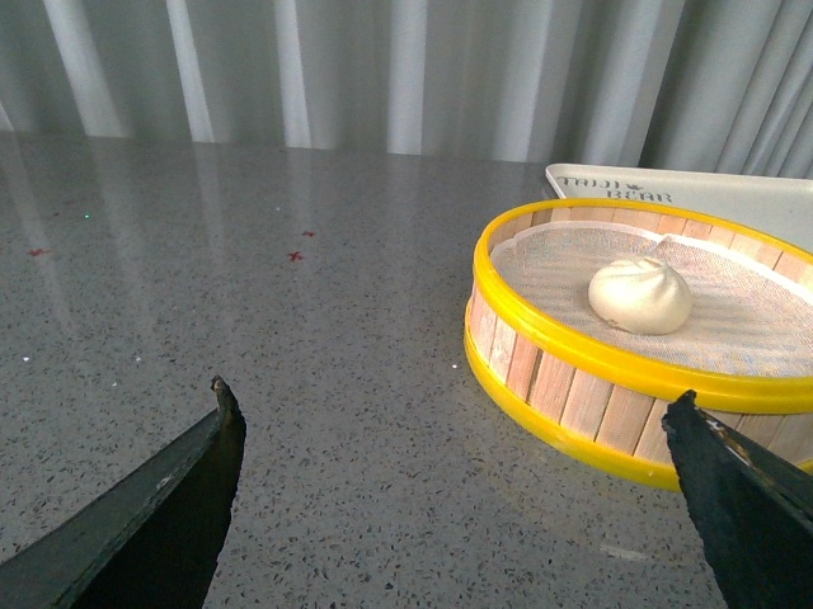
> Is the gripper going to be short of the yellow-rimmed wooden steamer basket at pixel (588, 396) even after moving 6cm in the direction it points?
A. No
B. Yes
B.
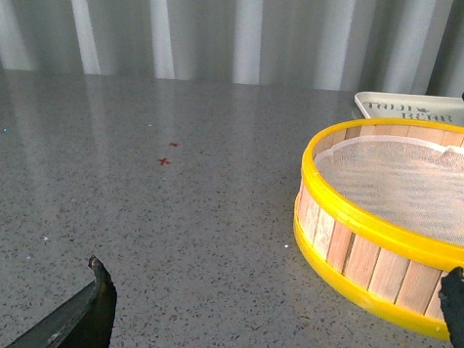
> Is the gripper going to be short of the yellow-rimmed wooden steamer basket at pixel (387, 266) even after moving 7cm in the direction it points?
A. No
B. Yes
B.
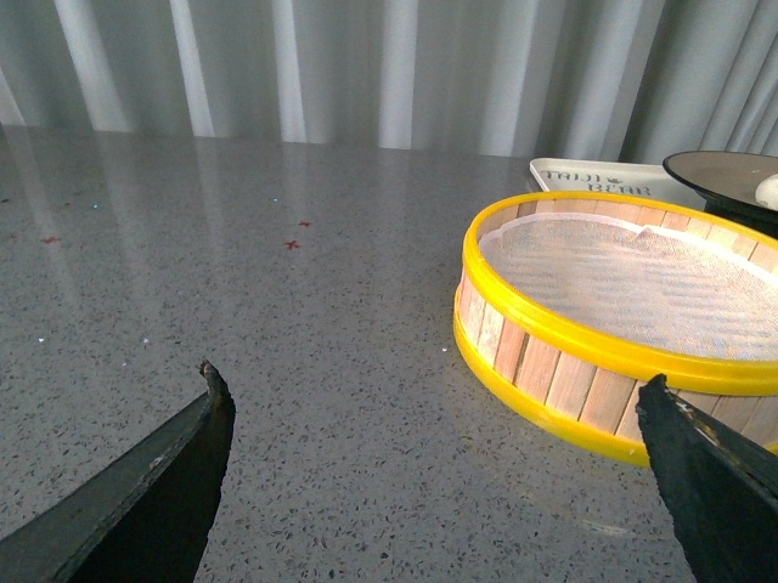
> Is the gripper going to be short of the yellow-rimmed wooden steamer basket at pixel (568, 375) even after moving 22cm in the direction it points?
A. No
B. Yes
A.
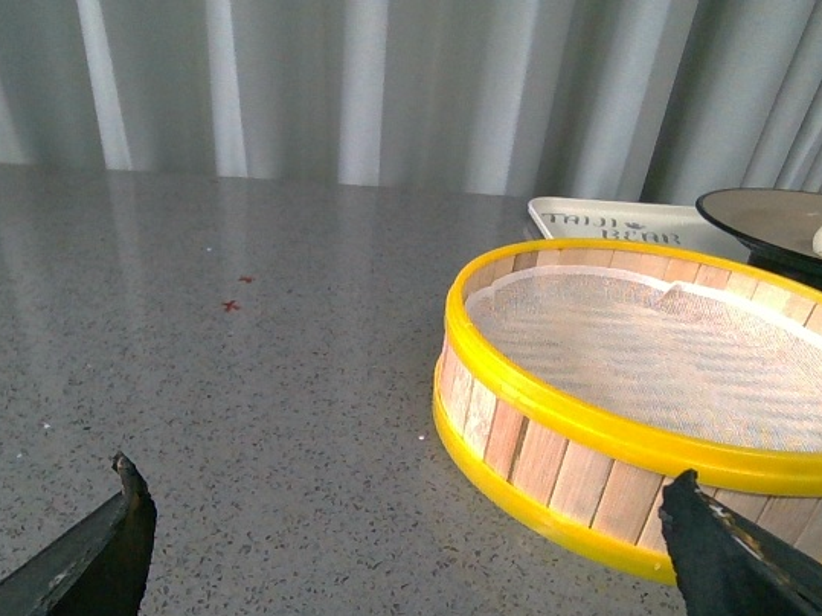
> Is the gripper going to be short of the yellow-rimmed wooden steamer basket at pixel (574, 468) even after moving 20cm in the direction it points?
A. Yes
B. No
B.
